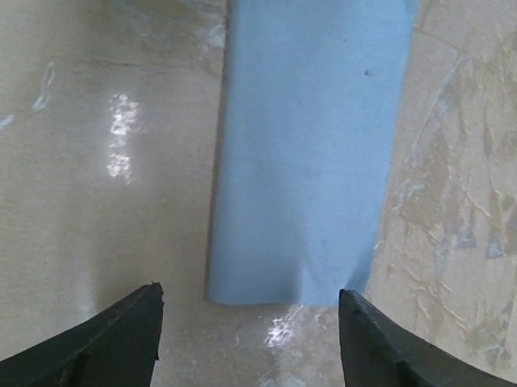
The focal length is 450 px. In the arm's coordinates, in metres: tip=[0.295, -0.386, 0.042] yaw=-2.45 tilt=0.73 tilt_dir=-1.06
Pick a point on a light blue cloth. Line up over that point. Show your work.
Light blue cloth: pixel (323, 15)
Going straight down, the gripper lands at: (241, 278)
Gap right in the image ≈ 0.030 m
Gap up in the image ≈ 0.099 m
Image right, in the arm's axes = (cos(yaw), sin(yaw)) = (cos(-2.45), sin(-2.45)) = (-0.770, -0.638)
Image up, in the arm's axes = (-sin(yaw), cos(yaw)) = (0.638, -0.770)
Move = gap right × image right + gap up × image up = 0.030 × (-0.770, -0.638) + 0.099 × (0.638, -0.770) = (0.040, -0.095) m
New position = tip + move = (0.295, -0.386) + (0.040, -0.095) = (0.335, -0.481) m
Distance to move = √(0.040² + (-0.095)²) = 0.103 m
Lined up before moving (within 0.02 m)? 0.103 ≥ 0.02, so no
